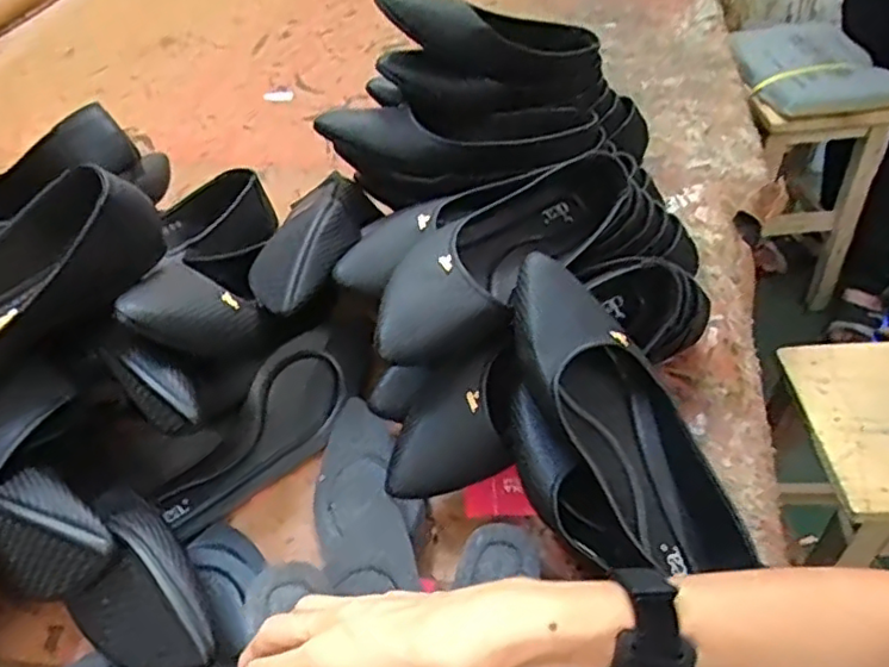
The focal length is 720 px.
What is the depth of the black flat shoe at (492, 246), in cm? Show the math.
Opposite edges: (376, 345), (625, 170)
Actual size across the view: about 23.1 cm
Apparent size = sqrt((625 - 376)^2 + (345 - 170)^2) = 304 px
Distance = focal length * actual size / apparent size = 720 * 23.1 / 304 = 54.7 cm
